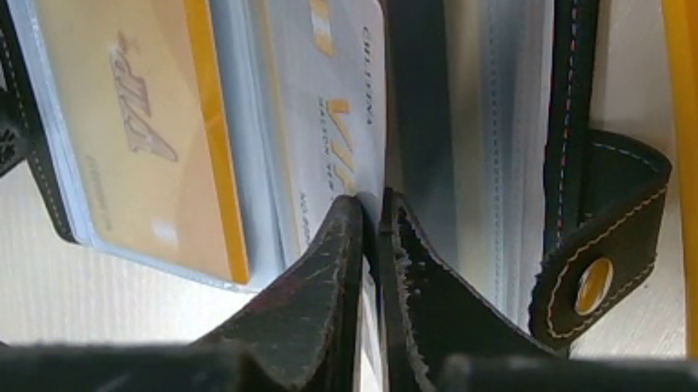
Tell me which way, left or right, the TCP should go for the yellow card at (126,28). Answer: left
What's the approach distance from the fingertips to the yellow card at (126,28)? Report lengths in cm. Answer: 4.1
